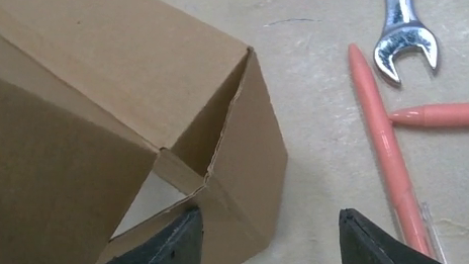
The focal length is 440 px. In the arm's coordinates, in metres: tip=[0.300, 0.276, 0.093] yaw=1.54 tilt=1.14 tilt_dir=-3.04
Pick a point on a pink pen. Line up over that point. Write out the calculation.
Pink pen: at (380, 126)
Spot straight below the gripper: (318, 227)
Error right in the image ≈ 0.035 m
Error up in the image ≈ 0.047 m
Image right, in the arm's axes = (cos(yaw), sin(yaw)) = (cos(1.54), sin(1.54)) = (0.031, 1.000)
Image up, in the arm's axes = (-sin(yaw), cos(yaw)) = (-1.000, 0.031)
Move = error right · image right + error up · image up = 0.035 · (0.031, 1.000) + 0.047 · (-1.000, 0.031) = (-0.046, 0.036) m
Goal = tip + move = (0.300, 0.276) + (-0.046, 0.036) = (0.254, 0.312) m
Length of the move = √((-0.046)² + 0.036²) = 0.058 m
Lined up before the move (within 0.02 m)? 0.058 ≥ 0.02, so no
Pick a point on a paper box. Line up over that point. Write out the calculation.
Paper box: at (11, 132)
Spot straight below the gripper: (318, 227)
Error right in the image ≈ -0.043 m
Error up in the image ≈ 0.011 m
Image right, in the arm's axes = (cos(yaw), sin(yaw)) = (cos(1.54), sin(1.54)) = (0.031, 1.000)
Image up, in the arm's axes = (-sin(yaw), cos(yaw)) = (-1.000, 0.031)
Move = error right · image right + error up · image up = -0.043 · (0.031, 1.000) + 0.011 · (-1.000, 0.031) = (-0.012, -0.043) m
Goal = tip + move = (0.300, 0.276) + (-0.012, -0.043) = (0.288, 0.233) m
Length of the move = √((-0.012)² + (-0.043)²) = 0.045 m
Lined up before the move (within 0.02 m)? 0.045 ≥ 0.02, so no
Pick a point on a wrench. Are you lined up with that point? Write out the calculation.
Wrench: at (406, 35)
Spot straight below the gripper: (318, 227)
Error right in the image ≈ 0.052 m
Error up in the image ≈ 0.098 m
Image right, in the arm's axes = (cos(yaw), sin(yaw)) = (cos(1.54), sin(1.54)) = (0.031, 1.000)
Image up, in the arm's axes = (-sin(yaw), cos(yaw)) = (-1.000, 0.031)
Move = error right · image right + error up · image up = 0.052 · (0.031, 1.000) + 0.098 · (-1.000, 0.031) = (-0.096, 0.055) m
Goal = tip + move = (0.300, 0.276) + (-0.096, 0.055) = (0.204, 0.331) m
Length of the move = √((-0.096)² + 0.055²) = 0.111 m
Lined up (within 0.02 m)? 0.111 ≥ 0.02, so no
